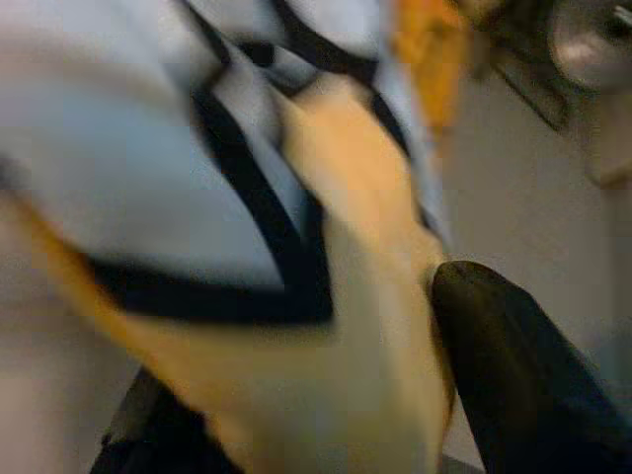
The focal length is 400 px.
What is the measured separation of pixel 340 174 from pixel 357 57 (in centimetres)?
4.9

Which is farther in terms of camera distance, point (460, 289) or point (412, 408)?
point (460, 289)

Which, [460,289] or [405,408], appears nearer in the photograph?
[405,408]

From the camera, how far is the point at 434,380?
74mm

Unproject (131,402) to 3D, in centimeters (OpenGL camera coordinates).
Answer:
(-3.0, -2.6, -6.4)

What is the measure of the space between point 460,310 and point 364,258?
1.13 inches

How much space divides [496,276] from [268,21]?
0.248 feet

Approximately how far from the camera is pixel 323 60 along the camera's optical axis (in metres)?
0.098

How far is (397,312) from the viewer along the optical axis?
0.069 m

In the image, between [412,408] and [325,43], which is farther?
[325,43]

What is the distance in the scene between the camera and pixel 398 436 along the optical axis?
2.48 inches

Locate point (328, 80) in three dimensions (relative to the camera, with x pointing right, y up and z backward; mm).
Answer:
(2, 38, -95)

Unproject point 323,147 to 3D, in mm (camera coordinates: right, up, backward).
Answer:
(1, 17, -77)

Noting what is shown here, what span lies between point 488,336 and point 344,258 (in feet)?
0.101

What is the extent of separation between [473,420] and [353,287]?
37 millimetres

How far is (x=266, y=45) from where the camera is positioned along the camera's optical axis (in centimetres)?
8.5

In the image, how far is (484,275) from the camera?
0.295 feet

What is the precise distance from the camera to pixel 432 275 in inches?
3.86

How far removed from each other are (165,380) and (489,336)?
0.055 m

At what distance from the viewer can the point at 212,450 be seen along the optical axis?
61mm

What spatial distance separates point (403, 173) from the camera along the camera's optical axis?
4.04 inches
